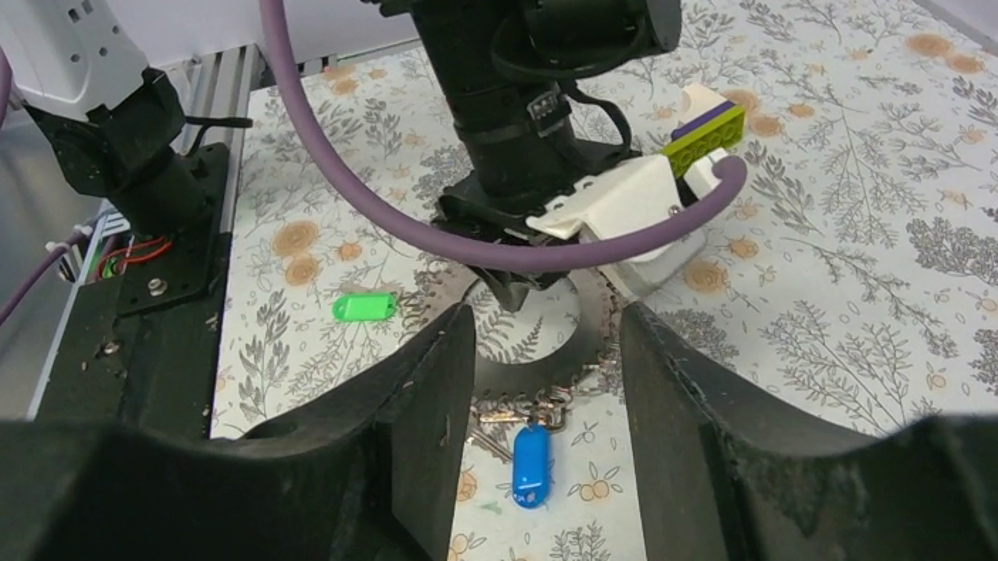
The blue key at column 533, row 442 is located 0.229 metres from the end effector's fingertips.
The green key at column 357, row 307 is located 0.334 metres from the end effector's fingertips.
